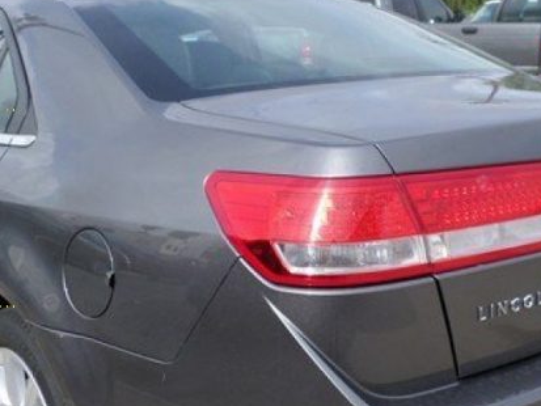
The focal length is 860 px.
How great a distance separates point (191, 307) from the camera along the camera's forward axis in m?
1.79

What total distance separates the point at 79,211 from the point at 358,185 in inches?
29.3

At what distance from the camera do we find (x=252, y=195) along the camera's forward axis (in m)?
1.76

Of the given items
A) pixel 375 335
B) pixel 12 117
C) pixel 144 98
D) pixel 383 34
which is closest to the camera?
pixel 375 335

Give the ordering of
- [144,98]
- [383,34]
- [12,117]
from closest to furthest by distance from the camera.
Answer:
1. [144,98]
2. [12,117]
3. [383,34]

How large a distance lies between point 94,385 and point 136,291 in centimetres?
28

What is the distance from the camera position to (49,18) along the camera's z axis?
258 centimetres

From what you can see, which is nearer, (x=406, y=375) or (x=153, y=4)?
(x=406, y=375)

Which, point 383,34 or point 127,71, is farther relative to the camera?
point 383,34

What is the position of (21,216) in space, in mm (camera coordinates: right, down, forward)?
(-652, 36, 2254)

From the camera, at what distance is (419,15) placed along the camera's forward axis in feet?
45.4

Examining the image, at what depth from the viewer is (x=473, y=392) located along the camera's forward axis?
176 cm

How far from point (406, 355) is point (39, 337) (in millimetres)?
966

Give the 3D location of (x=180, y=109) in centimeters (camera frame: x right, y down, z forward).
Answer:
(-22, -22, 208)

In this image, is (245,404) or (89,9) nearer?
(245,404)

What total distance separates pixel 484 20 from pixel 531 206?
1262cm

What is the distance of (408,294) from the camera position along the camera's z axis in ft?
5.54

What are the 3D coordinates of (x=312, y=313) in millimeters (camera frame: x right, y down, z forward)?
(81, 213, 1653)

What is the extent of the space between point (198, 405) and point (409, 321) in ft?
1.56

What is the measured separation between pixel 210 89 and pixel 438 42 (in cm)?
123

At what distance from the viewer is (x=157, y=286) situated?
6.08ft

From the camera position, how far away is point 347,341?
5.42ft

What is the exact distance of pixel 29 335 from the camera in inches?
87.6
